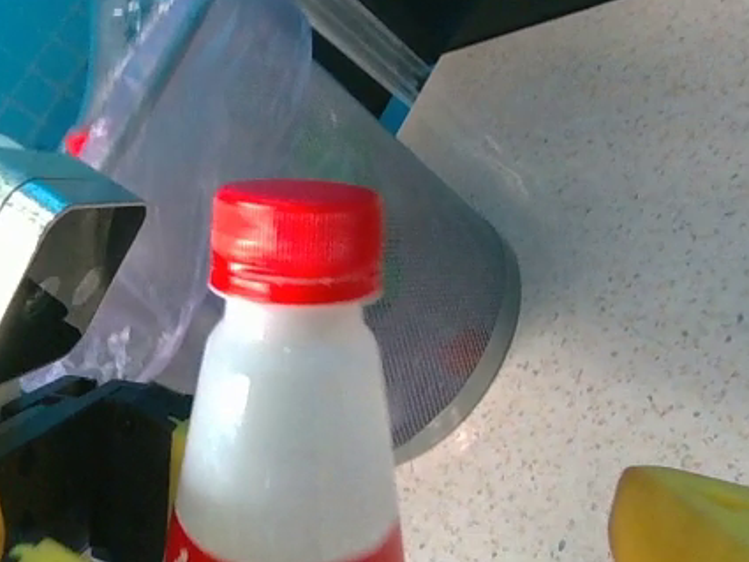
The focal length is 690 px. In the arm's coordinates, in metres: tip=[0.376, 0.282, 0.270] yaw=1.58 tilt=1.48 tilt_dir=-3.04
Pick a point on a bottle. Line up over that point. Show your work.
Bottle: pixel (284, 550)
Going straight down, the gripper lands: below the picture
Error right in the picture ≈ -0.018 m
Error up in the picture ≈ 0.007 m
Picture right, in the arm's axes = (cos(yaw), sin(yaw)) = (cos(1.58), sin(1.58)) = (-0.009, 1.000)
Picture up, in the arm's axes = (-sin(yaw), cos(yaw)) = (-1.000, -0.009)
Move = error right × picture right + error up × picture up = -0.018 × (-0.009, 1.000) + 0.007 × (-1.000, -0.009) = (-0.007, -0.018) m
Target = tip + move = (0.376, 0.282) + (-0.007, -0.018) = (0.369, 0.264) m
Distance to move = √((-0.007)² + (-0.018)²) = 0.019 m
Already lined up (within 0.02 m)? 0.019 < 0.02, so yes
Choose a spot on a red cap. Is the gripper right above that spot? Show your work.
Red cap: pixel (296, 242)
Going straight down, the gripper lands: below the picture
Error right in the picture ≈ 0.012 m
Error up in the picture ≈ 0.038 m
Picture right, in the arm's axes = (cos(yaw), sin(yaw)) = (cos(1.58), sin(1.58)) = (-0.009, 1.000)
Picture up, in the arm's axes = (-sin(yaw), cos(yaw)) = (-1.000, -0.009)
Move = error right × picture right + error up × picture up = 0.012 × (-0.009, 1.000) + 0.038 × (-1.000, -0.009) = (-0.038, 0.012) m
Target = tip + move = (0.376, 0.282) + (-0.038, 0.012) = (0.338, 0.294) m
Distance to move = √((-0.038)² + 0.012²) = 0.040 m
Lined up (within 0.02 m)? 0.040 ≥ 0.02, so no
